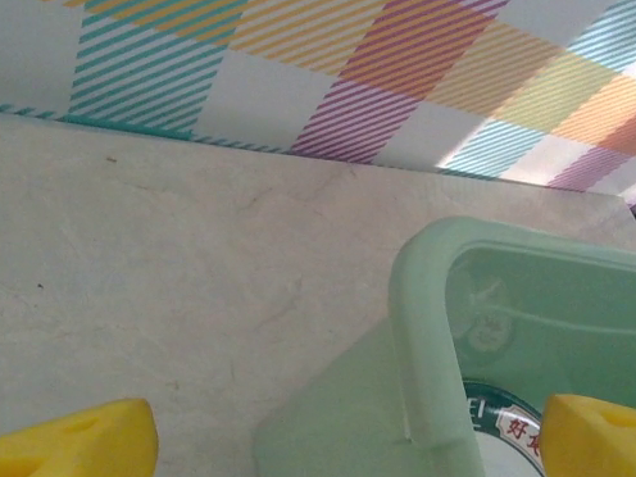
Prompt: Which is further off, the surface at <408, 86> or the surface at <273, 425>?
Response: I'd go with the surface at <408, 86>.

Prompt: How far away does the surface at <350, 186> sit from the point where this was shot? Answer in centimetres.
Response: Maybe 44.6 cm.

Prompt: Is distance camera to the surface at <40, 376> smaller than 60 cm? True or false?
Response: True.

Prompt: Report the depth value at the surface at <439, 45>. Answer in centimetres.
Response: Maybe 37.5 cm.

